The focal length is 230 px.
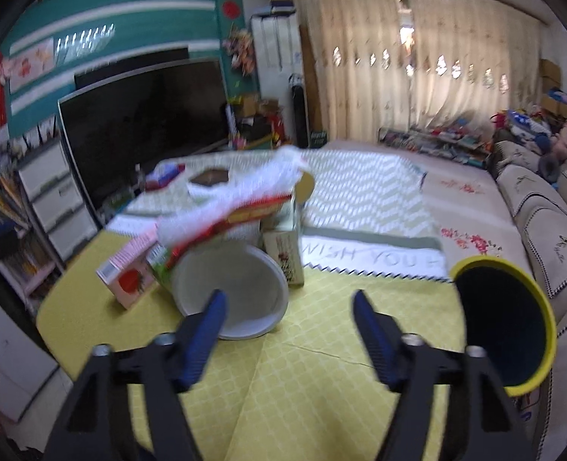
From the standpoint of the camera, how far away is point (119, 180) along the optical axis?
4.268 feet

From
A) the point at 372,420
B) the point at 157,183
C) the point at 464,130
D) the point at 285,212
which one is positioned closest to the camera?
the point at 372,420

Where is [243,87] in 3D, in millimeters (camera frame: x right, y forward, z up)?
(-458, 2218, 1606)

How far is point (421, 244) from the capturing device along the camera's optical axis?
9.95 inches

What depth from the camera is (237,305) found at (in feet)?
0.64

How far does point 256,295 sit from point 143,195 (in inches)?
18.20

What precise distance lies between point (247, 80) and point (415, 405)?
9.267ft

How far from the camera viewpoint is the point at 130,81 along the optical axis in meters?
1.11

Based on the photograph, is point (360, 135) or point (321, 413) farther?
point (360, 135)

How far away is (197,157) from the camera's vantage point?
565 millimetres

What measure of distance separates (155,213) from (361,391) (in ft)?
1.43

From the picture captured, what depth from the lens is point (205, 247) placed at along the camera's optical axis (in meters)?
0.17

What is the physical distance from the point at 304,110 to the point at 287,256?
2420 mm

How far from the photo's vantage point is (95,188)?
1.14 m

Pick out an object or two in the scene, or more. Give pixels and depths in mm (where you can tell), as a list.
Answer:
- yellow-rimmed black bin (505, 321)
- bowl (230, 287): 190 mm
- small carton (285, 257): 207 mm

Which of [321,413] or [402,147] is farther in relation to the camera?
[402,147]

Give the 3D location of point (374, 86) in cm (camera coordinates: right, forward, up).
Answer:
(106.5, 221.7, 171.5)

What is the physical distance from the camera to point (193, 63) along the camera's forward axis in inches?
56.97
